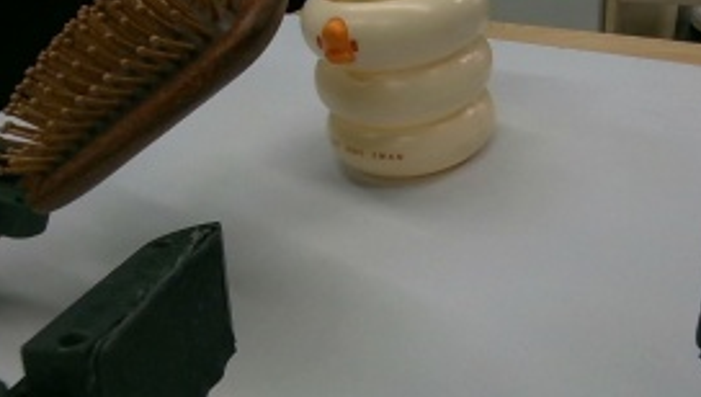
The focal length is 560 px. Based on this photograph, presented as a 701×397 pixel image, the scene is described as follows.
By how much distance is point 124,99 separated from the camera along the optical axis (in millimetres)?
198

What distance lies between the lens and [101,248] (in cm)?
32.3

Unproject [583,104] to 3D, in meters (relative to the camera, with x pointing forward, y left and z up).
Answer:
(0.354, -0.153, 0.062)

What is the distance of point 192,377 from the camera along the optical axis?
3.25 inches

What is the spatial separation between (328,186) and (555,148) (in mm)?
135

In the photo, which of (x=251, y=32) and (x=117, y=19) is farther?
(x=117, y=19)

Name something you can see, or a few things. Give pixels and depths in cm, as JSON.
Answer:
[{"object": "cream cup", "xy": [405, 65], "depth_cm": 27.9}]

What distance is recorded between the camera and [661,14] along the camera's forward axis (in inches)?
62.85

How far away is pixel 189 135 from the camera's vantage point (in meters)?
0.43

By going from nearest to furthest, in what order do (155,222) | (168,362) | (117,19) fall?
(168,362), (117,19), (155,222)

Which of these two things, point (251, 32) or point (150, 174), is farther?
point (150, 174)

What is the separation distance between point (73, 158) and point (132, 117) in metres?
0.03

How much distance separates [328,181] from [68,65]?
0.505 feet

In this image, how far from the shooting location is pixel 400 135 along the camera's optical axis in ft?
0.99

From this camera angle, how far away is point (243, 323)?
0.822 ft

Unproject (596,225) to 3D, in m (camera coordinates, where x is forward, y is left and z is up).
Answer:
(0.254, -0.117, -0.013)

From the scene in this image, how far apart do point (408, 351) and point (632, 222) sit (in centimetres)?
12.5

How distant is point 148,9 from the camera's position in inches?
7.98
